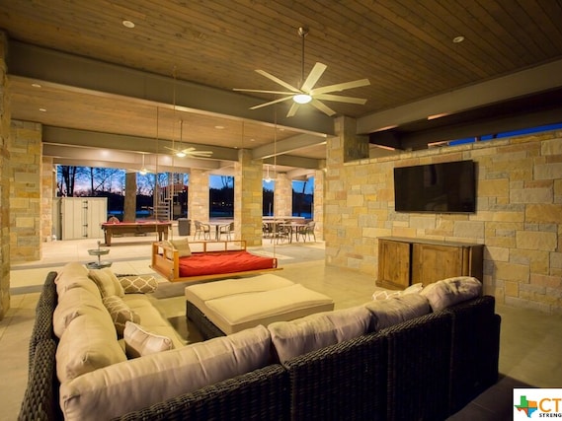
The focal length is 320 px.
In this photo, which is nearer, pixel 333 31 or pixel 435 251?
pixel 333 31

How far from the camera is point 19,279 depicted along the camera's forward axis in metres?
5.49

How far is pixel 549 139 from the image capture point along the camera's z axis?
3.74 metres

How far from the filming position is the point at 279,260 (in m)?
7.35

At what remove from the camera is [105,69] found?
4482 mm

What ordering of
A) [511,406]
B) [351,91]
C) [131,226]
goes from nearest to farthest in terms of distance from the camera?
[511,406] < [351,91] < [131,226]

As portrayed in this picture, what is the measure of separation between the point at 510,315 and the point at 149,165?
11337 millimetres

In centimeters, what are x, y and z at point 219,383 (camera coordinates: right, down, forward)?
(-23, 65, 123)

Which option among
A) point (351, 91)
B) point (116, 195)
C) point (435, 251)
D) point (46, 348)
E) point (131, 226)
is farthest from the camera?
point (116, 195)

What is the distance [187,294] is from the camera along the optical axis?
11.4 feet

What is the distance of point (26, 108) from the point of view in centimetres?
642

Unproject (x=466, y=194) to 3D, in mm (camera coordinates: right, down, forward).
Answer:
(2697, -229, 4560)

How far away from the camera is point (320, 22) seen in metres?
3.39

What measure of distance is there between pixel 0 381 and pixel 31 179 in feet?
20.3

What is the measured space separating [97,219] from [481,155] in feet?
38.9

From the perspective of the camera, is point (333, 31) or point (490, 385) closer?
point (490, 385)

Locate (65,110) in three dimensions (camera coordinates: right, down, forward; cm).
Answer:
(-426, -198, 654)

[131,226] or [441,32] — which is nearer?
[441,32]

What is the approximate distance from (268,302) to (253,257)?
7.73 ft

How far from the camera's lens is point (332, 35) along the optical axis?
11.9 ft

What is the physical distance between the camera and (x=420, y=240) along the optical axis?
4.92 m

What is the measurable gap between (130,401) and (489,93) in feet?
18.7

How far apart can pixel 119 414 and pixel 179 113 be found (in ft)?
20.7
